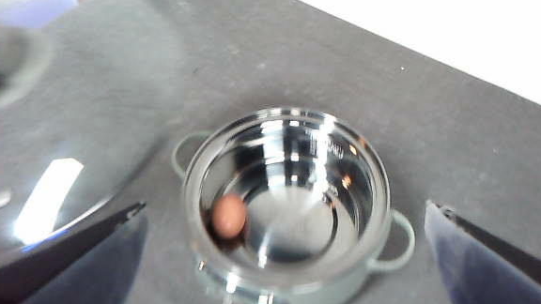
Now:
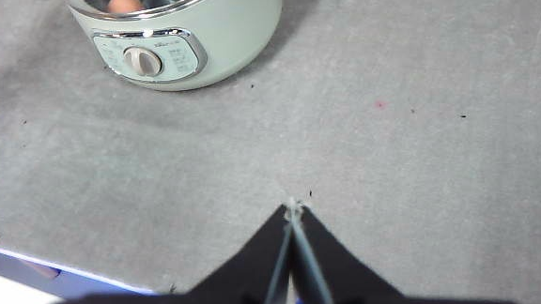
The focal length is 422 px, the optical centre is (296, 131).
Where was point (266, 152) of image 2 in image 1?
out of view
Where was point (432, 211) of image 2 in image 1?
out of view
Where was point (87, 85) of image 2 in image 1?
[168, 252]
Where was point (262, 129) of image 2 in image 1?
out of view
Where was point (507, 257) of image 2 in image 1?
out of view
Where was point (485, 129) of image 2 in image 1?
out of view
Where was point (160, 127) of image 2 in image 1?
out of view
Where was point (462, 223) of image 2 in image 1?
out of view
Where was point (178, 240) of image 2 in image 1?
out of view
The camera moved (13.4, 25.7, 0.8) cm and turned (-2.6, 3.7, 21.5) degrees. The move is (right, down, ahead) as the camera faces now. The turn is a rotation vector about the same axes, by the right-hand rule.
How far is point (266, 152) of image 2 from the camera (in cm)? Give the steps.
In image 1: out of view, so can't triangulate
Depth by eye ≈ 47.1 cm
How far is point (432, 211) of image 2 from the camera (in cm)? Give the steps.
In image 1: out of view, so can't triangulate
Depth by eye ≈ 40.8 cm
